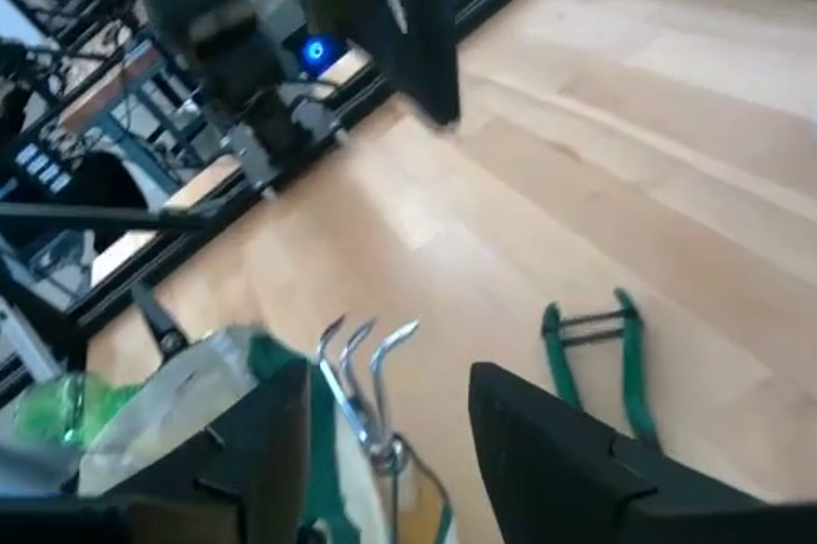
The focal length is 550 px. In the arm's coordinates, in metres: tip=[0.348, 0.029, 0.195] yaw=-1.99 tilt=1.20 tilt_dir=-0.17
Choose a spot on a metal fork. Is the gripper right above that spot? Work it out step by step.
Metal fork: pixel (384, 450)
Going straight down, the gripper lands: below the picture
Error right in the picture ~ -0.060 m
Error up in the picture ~ 0.050 m
Picture right, in the arm's axes = (cos(yaw), sin(yaw)) = (cos(-1.99), sin(-1.99)) = (-0.407, -0.913)
Picture up, in the arm's axes = (-sin(yaw), cos(yaw)) = (0.913, -0.407)
Move = error right * picture right + error up * picture up = -0.060 * (-0.407, -0.913) + 0.050 * (0.913, -0.407) = (0.070, 0.034) m
Target = tip + move = (0.348, 0.029) + (0.070, 0.034) = (0.418, 0.063) m
Length of the move = sqrt(0.070**2 + 0.034**2) = 0.078 m
Lined up (within 0.02 m)? 0.078 >= 0.02, so no
